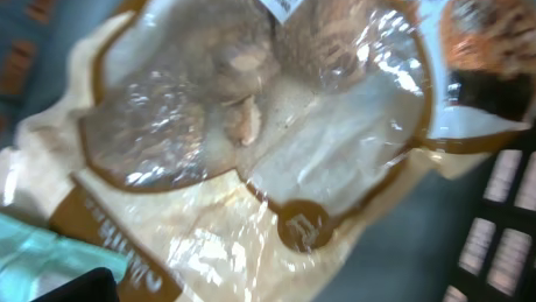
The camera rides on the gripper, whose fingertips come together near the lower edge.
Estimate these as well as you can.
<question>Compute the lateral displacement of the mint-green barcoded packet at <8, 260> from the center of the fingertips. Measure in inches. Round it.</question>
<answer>5 in left to line up with the mint-green barcoded packet at <8, 260>.</answer>
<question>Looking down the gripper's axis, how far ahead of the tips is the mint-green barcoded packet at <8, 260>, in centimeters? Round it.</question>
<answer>It's 5 cm.</answer>
